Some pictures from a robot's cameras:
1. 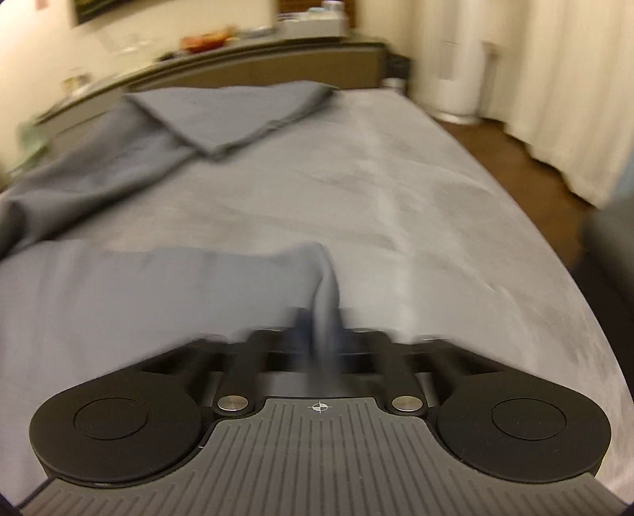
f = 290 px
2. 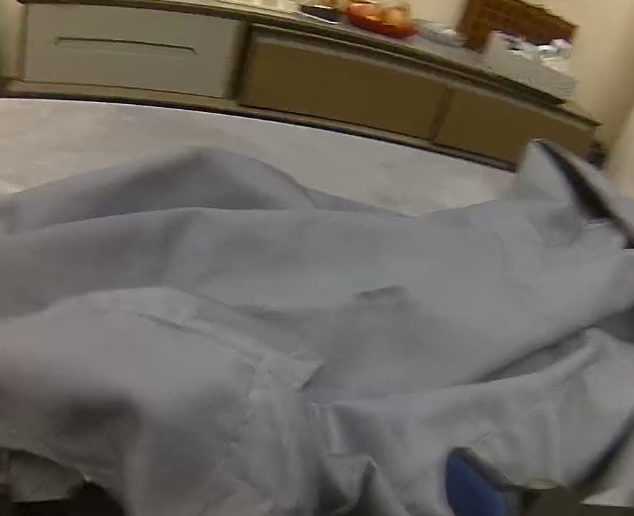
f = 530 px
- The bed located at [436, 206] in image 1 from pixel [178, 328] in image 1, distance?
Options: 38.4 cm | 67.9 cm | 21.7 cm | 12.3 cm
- 21.7 cm
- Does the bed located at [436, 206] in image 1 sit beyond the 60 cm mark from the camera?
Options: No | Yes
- No
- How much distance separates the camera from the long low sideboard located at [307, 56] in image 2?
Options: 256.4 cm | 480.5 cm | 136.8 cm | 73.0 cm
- 136.8 cm
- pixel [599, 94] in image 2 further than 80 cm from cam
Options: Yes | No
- Yes
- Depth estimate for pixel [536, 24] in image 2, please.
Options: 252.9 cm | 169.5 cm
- 169.5 cm
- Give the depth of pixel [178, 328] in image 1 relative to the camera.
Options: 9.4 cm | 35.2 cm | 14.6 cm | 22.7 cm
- 14.6 cm
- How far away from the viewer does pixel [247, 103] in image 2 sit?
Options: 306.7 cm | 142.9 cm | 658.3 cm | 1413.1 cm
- 142.9 cm
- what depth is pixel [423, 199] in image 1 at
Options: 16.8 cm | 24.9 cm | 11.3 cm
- 24.9 cm
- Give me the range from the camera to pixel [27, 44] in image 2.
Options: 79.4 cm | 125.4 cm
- 125.4 cm
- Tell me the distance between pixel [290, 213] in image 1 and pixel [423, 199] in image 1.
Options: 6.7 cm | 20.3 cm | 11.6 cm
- 11.6 cm
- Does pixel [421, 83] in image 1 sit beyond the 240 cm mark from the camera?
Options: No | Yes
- No
